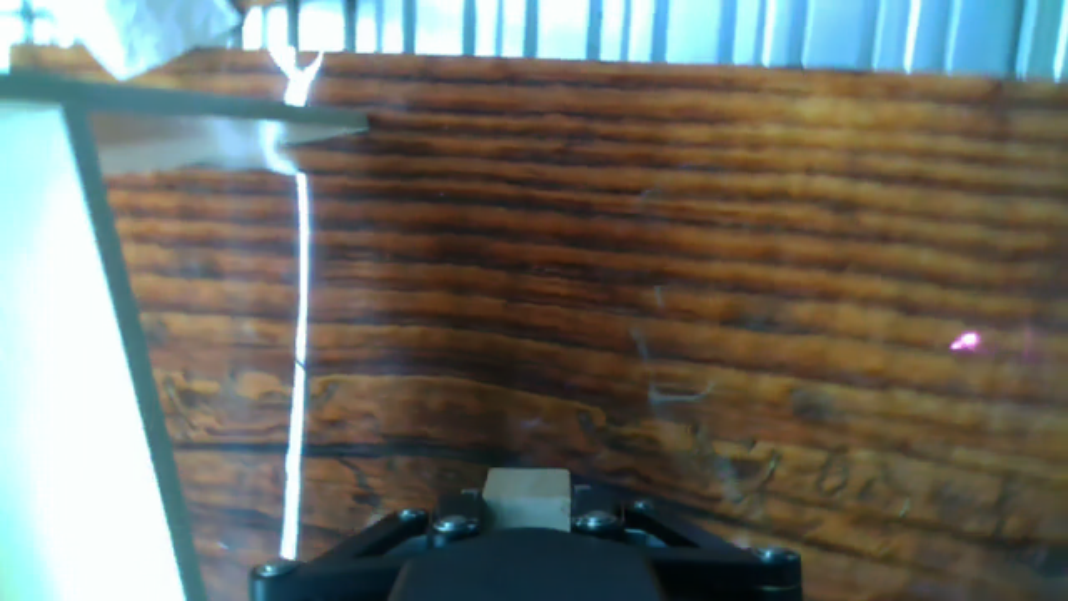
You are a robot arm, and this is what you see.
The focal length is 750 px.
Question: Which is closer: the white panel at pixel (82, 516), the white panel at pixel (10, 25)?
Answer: The white panel at pixel (82, 516).

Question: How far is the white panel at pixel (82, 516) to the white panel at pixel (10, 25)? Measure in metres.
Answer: 0.419 m.

